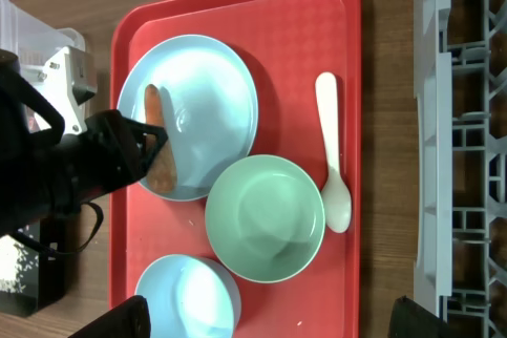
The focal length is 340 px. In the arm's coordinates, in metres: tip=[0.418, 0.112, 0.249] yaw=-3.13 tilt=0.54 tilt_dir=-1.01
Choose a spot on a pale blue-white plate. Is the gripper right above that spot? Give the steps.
Pale blue-white plate: at (196, 71)
Where the gripper would land: (348, 230)
Offset right in the image ≈ -0.173 m
Offset up in the image ≈ 0.177 m
Image right, in the arm's axes = (cos(yaw), sin(yaw)) = (cos(-3.13), sin(-3.13)) = (-1.000, -0.012)
Image up, in the arm's axes = (-sin(yaw), cos(yaw)) = (0.012, -1.000)
Move = offset right × image right + offset up × image up = -0.173 × (-1.000, -0.012) + 0.177 × (0.012, -1.000) = (0.175, -0.175) m
Goal = tip + move = (0.418, 0.112) + (0.175, -0.175) = (0.593, -0.063) m
Distance to move = √(0.175² + (-0.175)²) = 0.247 m
Lined up (within 0.02 m)? 0.247 ≥ 0.02, so no
